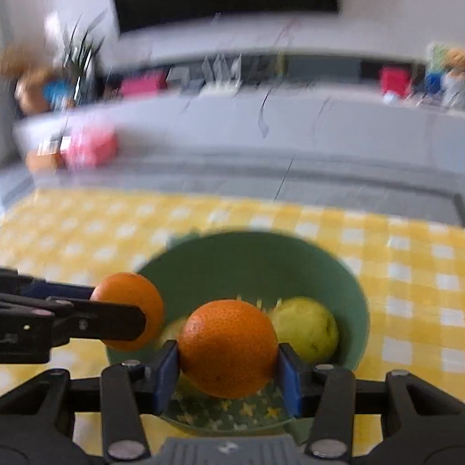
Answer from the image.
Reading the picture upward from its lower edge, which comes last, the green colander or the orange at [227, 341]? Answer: the green colander
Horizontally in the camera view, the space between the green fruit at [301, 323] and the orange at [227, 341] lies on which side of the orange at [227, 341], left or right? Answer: right
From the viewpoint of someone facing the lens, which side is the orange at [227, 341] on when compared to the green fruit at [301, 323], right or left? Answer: right
